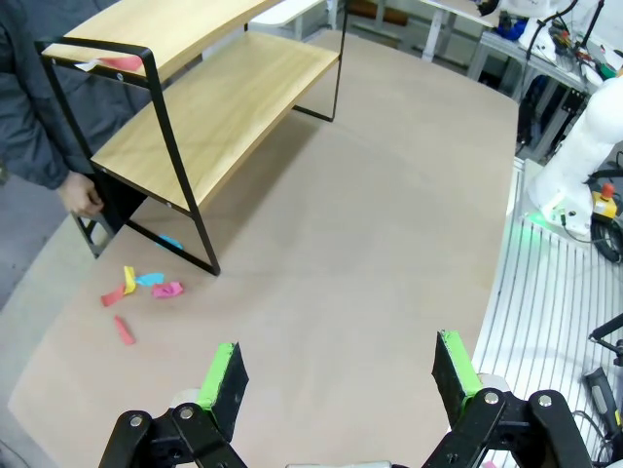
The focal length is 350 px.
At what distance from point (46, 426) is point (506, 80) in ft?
9.426

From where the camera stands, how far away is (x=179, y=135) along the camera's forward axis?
440 mm

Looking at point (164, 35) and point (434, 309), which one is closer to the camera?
point (164, 35)

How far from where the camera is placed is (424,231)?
58.1 centimetres

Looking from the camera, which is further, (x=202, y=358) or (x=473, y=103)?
(x=473, y=103)

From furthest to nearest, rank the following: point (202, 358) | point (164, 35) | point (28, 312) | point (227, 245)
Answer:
point (28, 312)
point (227, 245)
point (202, 358)
point (164, 35)

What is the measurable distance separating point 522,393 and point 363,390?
37.9 centimetres

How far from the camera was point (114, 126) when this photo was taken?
2.090 ft

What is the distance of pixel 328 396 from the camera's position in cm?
43.7

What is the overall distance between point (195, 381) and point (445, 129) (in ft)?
2.277

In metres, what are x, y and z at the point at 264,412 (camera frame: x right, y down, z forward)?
(-0.068, 0.224, 0.419)

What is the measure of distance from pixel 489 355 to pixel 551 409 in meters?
0.624

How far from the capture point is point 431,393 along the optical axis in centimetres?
44.4

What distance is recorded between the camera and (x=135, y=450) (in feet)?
0.254

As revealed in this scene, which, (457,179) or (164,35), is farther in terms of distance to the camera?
(457,179)

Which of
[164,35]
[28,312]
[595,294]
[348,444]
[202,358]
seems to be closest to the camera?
[164,35]

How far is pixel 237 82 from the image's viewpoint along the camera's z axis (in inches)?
20.01

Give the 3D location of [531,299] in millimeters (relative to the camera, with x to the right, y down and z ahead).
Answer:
(480, 133, 682)

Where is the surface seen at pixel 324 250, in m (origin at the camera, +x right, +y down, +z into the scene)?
(0.013, 0.015, 0.551)

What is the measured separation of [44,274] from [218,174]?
5.055ft

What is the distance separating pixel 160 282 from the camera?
0.503 meters

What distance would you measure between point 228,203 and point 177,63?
351 mm

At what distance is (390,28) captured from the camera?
114.32 inches
